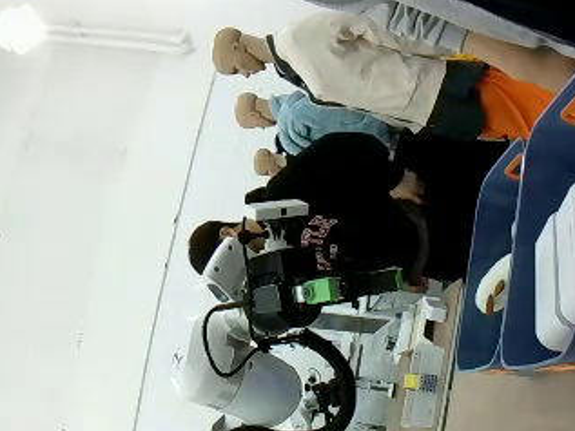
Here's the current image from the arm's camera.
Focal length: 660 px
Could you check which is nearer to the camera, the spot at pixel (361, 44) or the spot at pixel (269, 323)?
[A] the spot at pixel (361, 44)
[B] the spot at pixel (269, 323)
[B] the spot at pixel (269, 323)
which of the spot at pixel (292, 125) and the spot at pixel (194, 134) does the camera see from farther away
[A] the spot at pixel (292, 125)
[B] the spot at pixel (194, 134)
[B] the spot at pixel (194, 134)
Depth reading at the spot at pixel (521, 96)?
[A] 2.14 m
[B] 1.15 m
[A] 2.14 m
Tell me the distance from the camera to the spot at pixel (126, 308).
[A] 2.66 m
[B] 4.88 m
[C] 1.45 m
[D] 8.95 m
[B] 4.88 m
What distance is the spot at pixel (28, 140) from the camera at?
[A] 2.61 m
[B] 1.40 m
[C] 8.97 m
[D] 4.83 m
[D] 4.83 m
